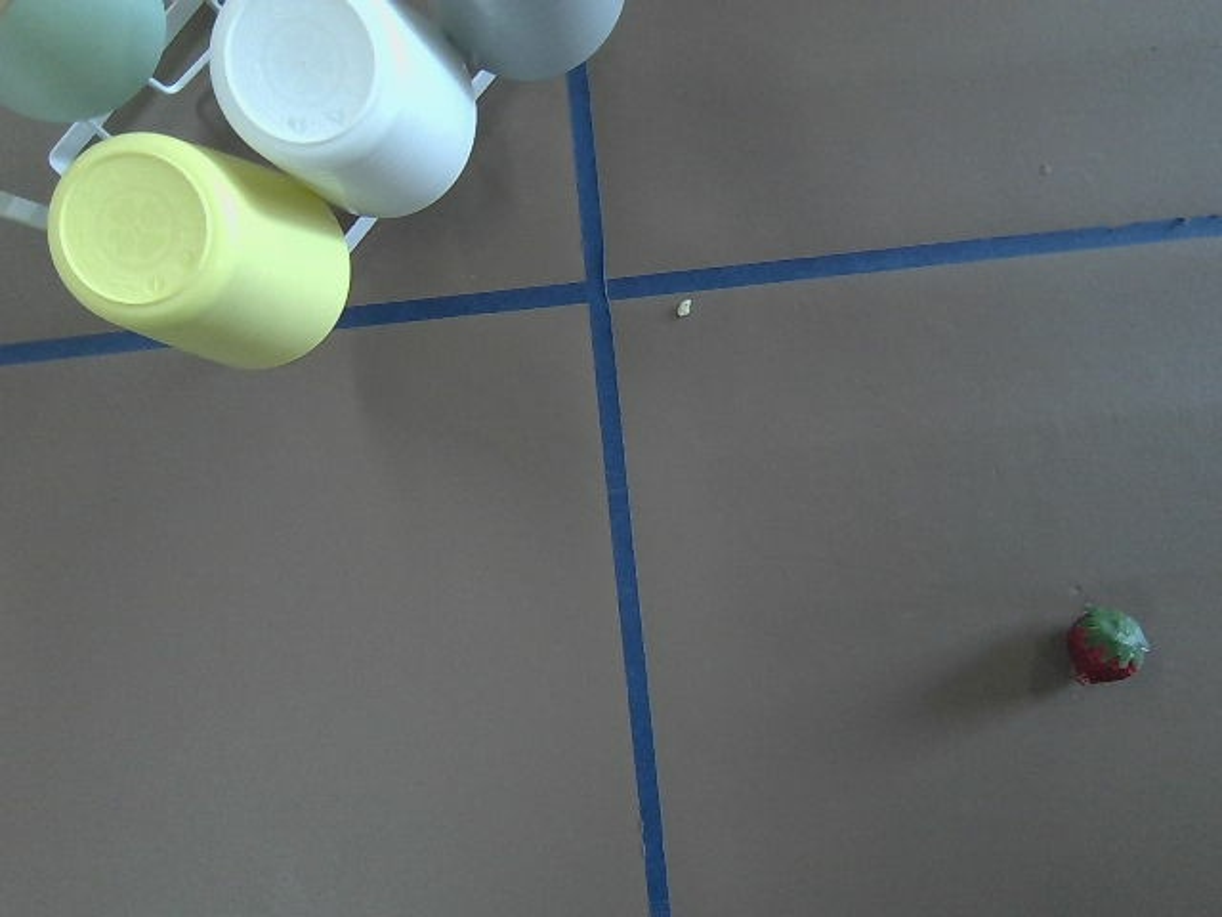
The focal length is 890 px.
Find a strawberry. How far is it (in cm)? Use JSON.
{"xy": [1110, 648], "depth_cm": 38.0}
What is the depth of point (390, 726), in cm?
42.3
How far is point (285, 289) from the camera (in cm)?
29.1
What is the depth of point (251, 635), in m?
0.423
